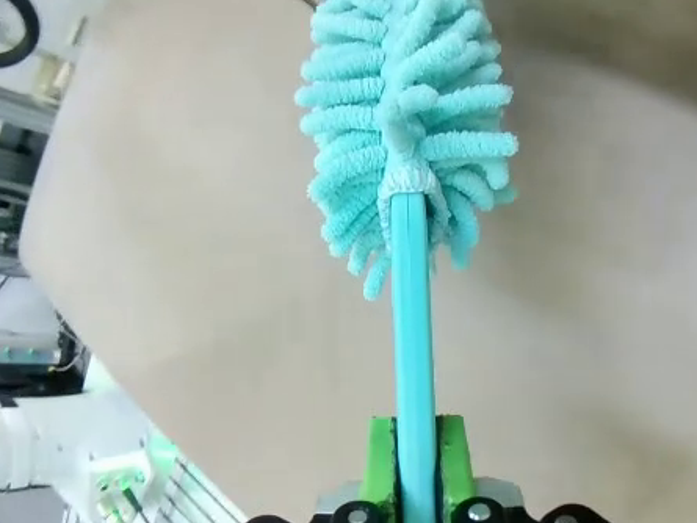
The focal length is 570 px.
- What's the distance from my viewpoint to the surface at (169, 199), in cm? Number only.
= 50.8
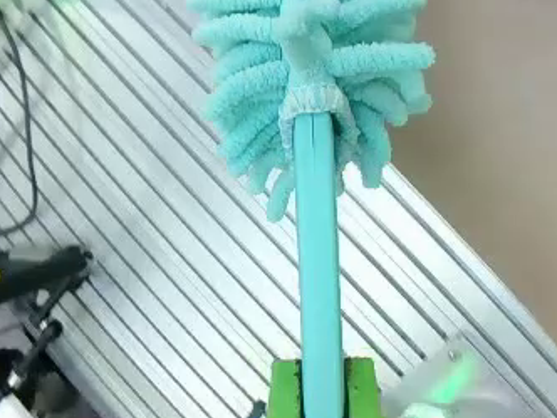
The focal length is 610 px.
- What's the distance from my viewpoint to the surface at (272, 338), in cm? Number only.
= 61.1
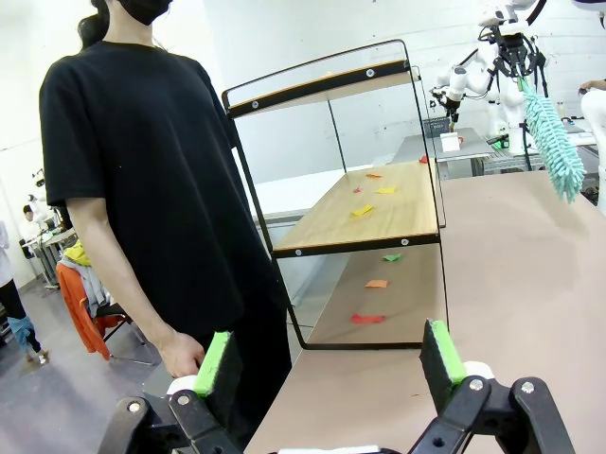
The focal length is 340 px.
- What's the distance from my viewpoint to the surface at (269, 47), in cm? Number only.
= 249.8
